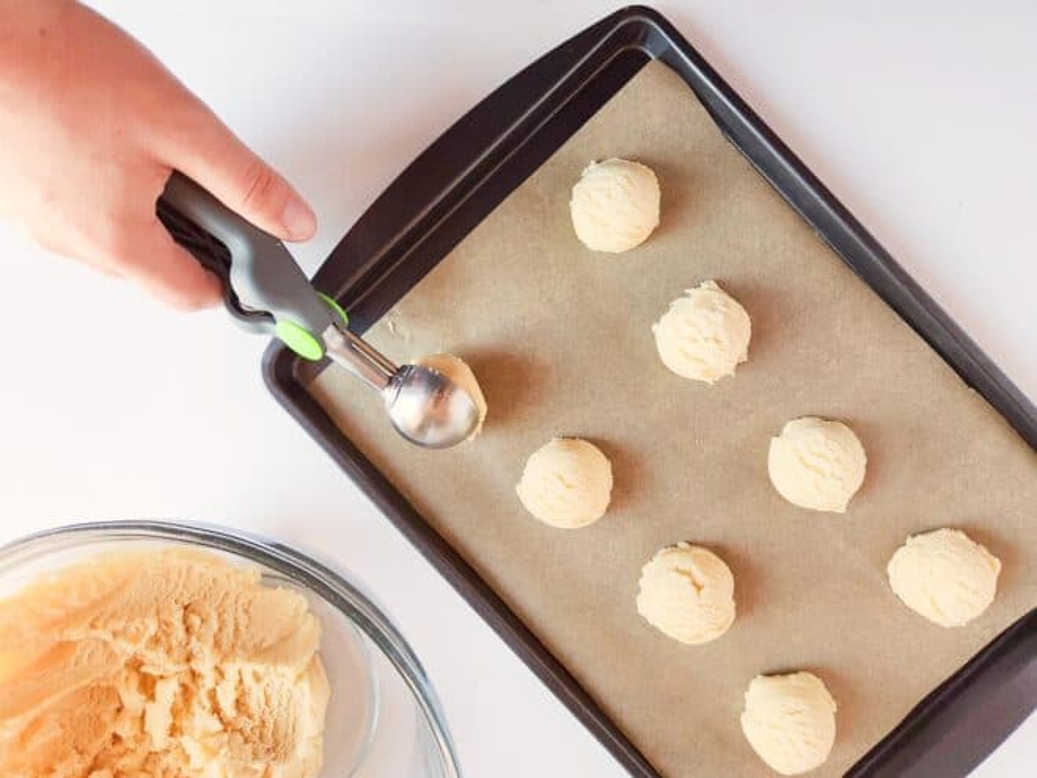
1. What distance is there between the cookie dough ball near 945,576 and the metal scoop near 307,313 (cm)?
28.6 cm.
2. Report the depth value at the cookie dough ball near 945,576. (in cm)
67.6 cm.
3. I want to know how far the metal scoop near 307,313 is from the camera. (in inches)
24.9 in.
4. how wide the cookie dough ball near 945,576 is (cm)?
4.7 cm.
